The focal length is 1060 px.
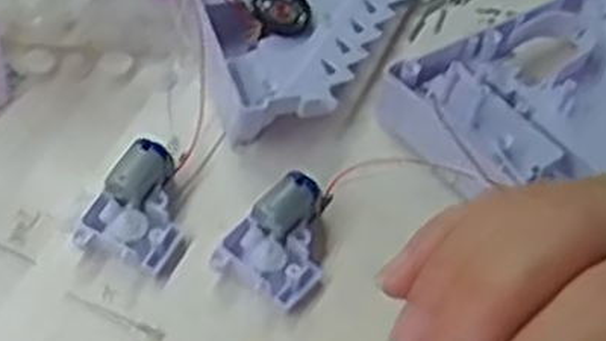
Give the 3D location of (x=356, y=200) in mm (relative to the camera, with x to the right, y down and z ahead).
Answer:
(21, 12, 428)

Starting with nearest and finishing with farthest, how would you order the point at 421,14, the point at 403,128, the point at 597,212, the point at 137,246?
the point at 597,212 < the point at 137,246 < the point at 403,128 < the point at 421,14

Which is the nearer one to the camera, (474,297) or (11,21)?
(474,297)

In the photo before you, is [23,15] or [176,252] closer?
[176,252]

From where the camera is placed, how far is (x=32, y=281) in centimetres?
39.8

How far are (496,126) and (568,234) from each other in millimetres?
214

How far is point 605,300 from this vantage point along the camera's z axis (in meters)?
0.21

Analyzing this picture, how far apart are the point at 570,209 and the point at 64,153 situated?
0.857 feet

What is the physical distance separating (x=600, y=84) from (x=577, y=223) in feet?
0.83

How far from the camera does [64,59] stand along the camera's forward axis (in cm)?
45.7

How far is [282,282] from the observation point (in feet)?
1.30

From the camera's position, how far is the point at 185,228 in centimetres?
41.8

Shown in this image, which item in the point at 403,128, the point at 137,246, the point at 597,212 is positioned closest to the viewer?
the point at 597,212

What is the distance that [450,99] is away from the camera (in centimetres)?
43.7

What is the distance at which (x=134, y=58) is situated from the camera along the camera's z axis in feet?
1.51

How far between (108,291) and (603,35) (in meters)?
0.24

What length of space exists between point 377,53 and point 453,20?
4.7cm

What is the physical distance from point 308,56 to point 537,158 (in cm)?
10.3

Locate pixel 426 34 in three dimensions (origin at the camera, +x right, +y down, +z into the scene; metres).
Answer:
(0.056, -0.063, 0.489)

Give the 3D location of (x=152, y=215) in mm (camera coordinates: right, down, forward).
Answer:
(-59, 18, 411)

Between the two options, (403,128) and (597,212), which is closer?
(597,212)

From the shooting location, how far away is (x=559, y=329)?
8.29 inches

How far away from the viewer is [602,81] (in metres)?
0.46
